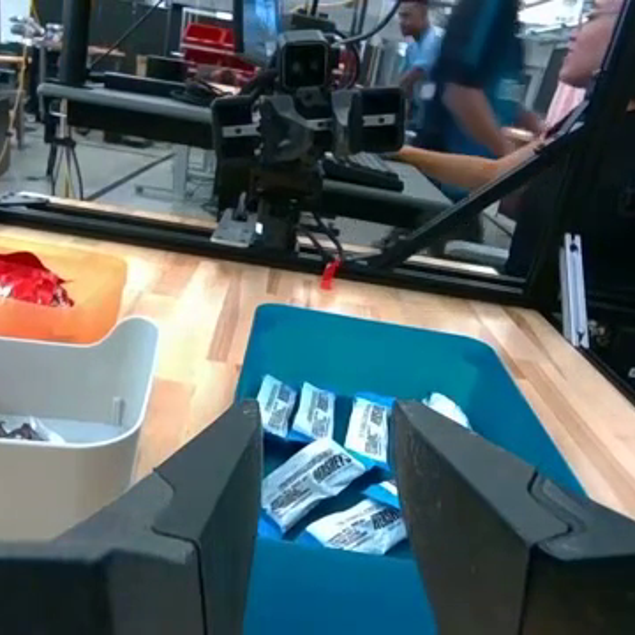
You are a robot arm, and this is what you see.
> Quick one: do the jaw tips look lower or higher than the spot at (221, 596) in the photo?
Higher
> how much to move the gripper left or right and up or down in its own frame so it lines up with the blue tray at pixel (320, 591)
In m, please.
Right: 0.007 m, then down: 0.127 m
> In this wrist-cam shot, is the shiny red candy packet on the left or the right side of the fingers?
Left
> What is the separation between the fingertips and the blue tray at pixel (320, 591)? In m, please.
About 0.153 m
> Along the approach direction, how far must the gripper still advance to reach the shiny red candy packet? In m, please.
About 0.323 m
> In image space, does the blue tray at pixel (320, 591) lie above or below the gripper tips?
Below
